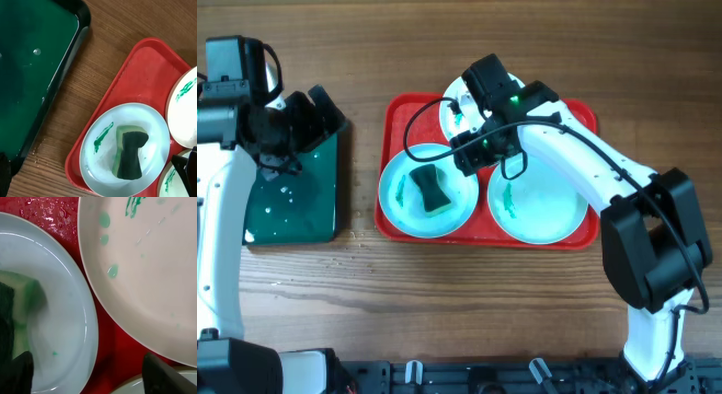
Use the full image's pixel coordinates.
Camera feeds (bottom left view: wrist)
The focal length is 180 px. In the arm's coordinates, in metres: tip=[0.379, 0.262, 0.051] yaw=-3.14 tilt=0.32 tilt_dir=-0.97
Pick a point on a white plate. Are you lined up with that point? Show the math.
White plate: at (176, 279)
Spot straight below the gripper: (97, 333)
Offset right in the picture: about 0.056 m
Offset up in the picture: about 0.040 m
Picture right, in the arm's axes = (cos(yaw), sin(yaw)) = (cos(-3.14), sin(-3.14)) = (-1.000, -0.002)
Picture up, in the arm's axes = (-sin(yaw), cos(yaw)) = (0.002, -1.000)
Move = offset right * picture right + offset up * picture up = 0.056 * (-1.000, -0.002) + 0.040 * (0.002, -1.000) = (-0.056, -0.040) m
Goal = tip + move = (0.379, 0.262) + (-0.056, -0.040) = (0.323, 0.222) m
Distance to move = sqrt((-0.056)^2 + (-0.040)^2) = 0.069 m
Lined up (within 0.02 m)? 0.069 >= 0.02, so no
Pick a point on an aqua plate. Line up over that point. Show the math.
Aqua plate: at (62, 290)
Spot straight below the gripper: (97, 333)
Offset right in the picture: about -0.034 m
Offset up in the picture: about 0.028 m
Picture right, in the arm's axes = (cos(yaw), sin(yaw)) = (cos(-3.14), sin(-3.14)) = (-1.000, -0.002)
Picture up, in the arm's axes = (-sin(yaw), cos(yaw)) = (0.002, -1.000)
Move = offset right * picture right + offset up * picture up = -0.034 * (-1.000, -0.002) + 0.028 * (0.002, -1.000) = (0.034, -0.028) m
Goal = tip + move = (0.379, 0.262) + (0.034, -0.028) = (0.413, 0.234) m
Distance to move = sqrt(0.034^2 + (-0.028)^2) = 0.044 m
Lined up before the move (within 0.02 m)? 0.044 >= 0.02, so no
